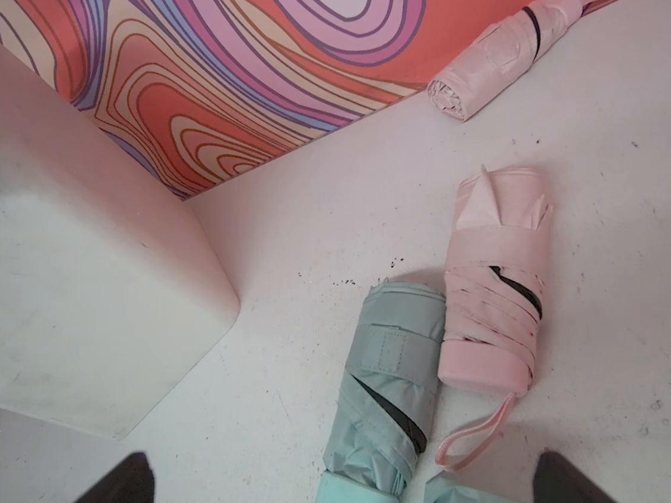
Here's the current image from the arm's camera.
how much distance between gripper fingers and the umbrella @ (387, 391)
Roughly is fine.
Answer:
18 centimeters
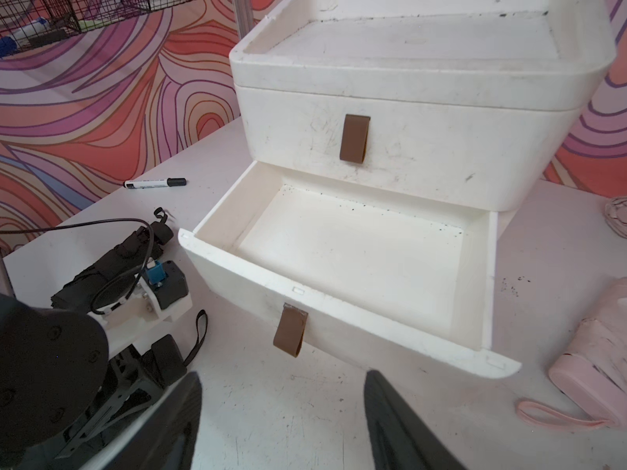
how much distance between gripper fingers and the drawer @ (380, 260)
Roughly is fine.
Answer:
21 centimeters
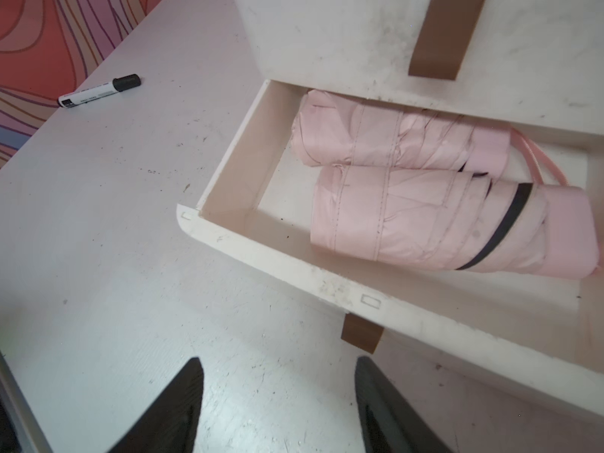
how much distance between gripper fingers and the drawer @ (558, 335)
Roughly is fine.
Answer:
19 centimeters
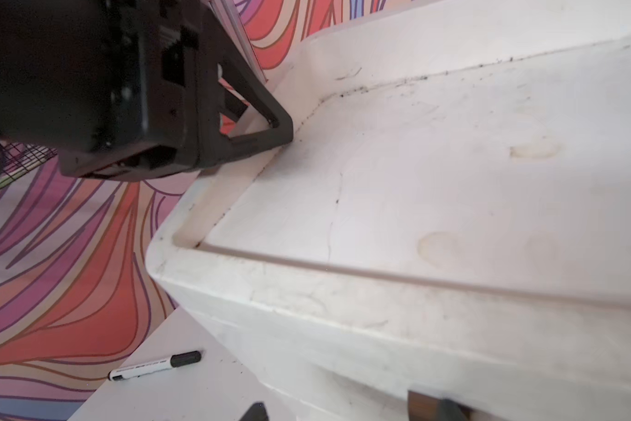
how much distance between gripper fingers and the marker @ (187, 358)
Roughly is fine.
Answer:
41 centimeters
